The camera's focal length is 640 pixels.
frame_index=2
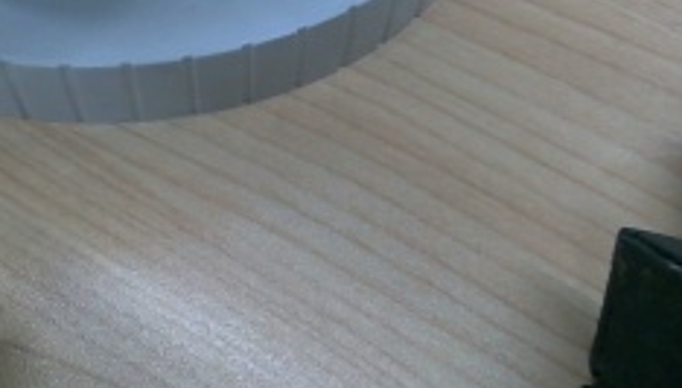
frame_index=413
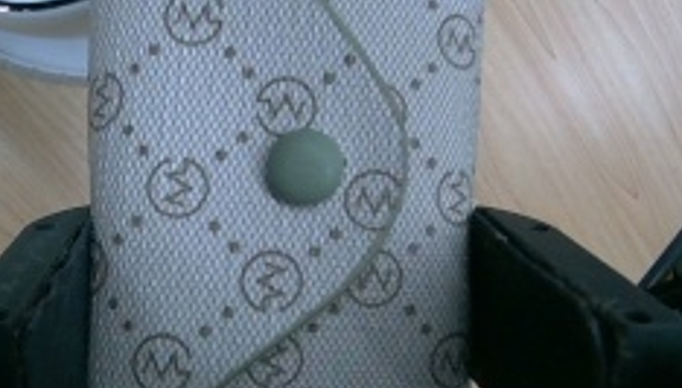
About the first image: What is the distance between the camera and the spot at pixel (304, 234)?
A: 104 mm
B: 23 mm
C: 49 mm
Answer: A: 104 mm
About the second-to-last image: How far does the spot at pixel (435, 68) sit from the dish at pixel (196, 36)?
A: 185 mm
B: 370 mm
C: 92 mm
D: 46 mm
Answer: D: 46 mm
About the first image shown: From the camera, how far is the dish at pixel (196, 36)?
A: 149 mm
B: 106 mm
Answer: B: 106 mm
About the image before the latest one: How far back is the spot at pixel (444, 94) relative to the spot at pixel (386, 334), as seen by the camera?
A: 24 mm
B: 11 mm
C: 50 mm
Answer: A: 24 mm
